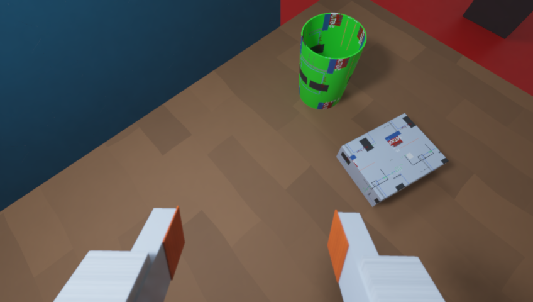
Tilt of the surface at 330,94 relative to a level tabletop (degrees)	86°
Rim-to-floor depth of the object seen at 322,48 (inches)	4.3 inches
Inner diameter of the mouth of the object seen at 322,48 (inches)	3.0 inches
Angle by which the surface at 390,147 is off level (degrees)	0°
